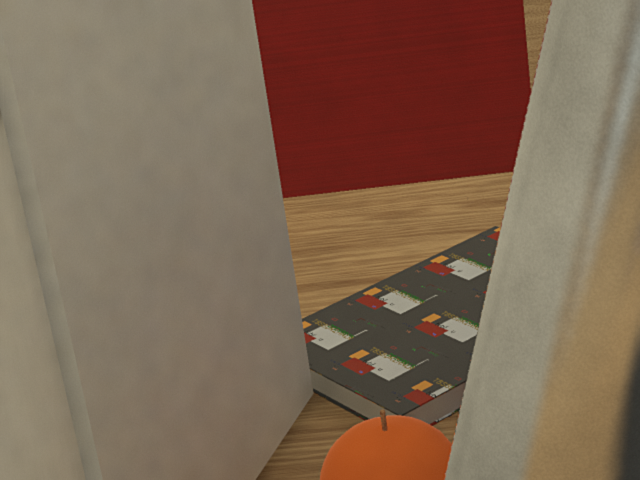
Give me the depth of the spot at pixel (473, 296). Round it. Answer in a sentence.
The camera sees the spot at pixel (473, 296) at a depth of 97 centimetres.
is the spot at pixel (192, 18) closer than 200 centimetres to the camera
Yes
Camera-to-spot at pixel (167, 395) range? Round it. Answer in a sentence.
In camera coordinates, the spot at pixel (167, 395) has a depth of 75 centimetres.
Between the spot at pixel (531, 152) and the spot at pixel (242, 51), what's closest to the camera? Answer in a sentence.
The nearer to the camera, of the spot at pixel (531, 152) and the spot at pixel (242, 51), is the spot at pixel (531, 152).
